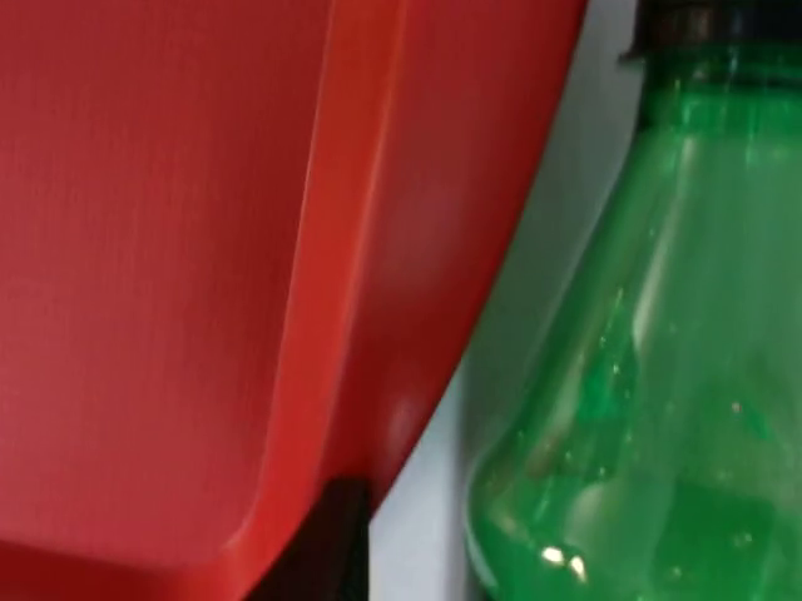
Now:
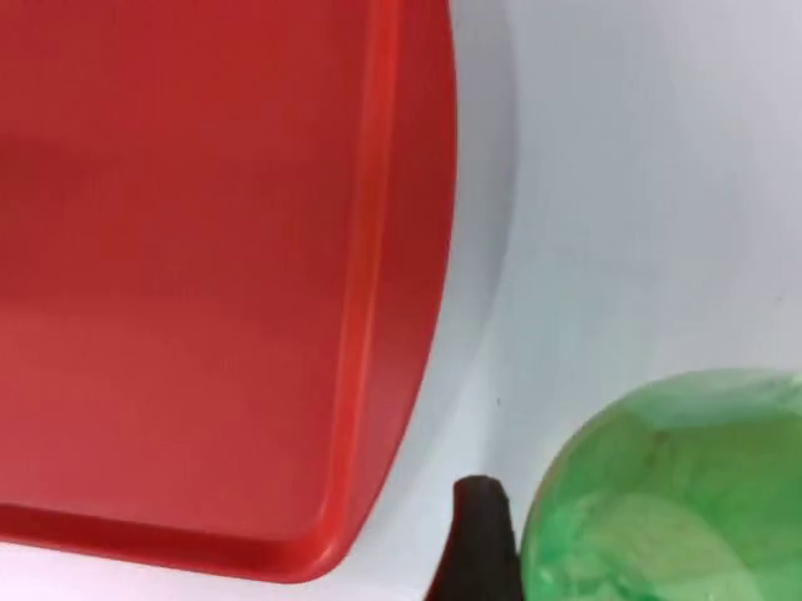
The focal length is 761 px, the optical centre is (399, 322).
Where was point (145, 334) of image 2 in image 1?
out of view
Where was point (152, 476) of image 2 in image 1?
out of view
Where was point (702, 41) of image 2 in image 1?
out of view
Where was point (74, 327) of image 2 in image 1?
out of view
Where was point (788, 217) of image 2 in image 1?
out of view
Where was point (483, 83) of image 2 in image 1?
out of view
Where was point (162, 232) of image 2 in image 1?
out of view
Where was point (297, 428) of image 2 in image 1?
[193, 373]
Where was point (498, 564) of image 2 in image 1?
on the gripper
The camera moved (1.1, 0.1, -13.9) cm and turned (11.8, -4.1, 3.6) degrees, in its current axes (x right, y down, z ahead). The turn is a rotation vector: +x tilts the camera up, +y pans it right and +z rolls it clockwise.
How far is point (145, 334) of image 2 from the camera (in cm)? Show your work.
Match in image 1: out of view, so can't triangulate
Depth ≈ 28.3 cm
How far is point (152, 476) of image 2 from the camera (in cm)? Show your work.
Match in image 1: out of view, so can't triangulate
Depth ≈ 28.5 cm
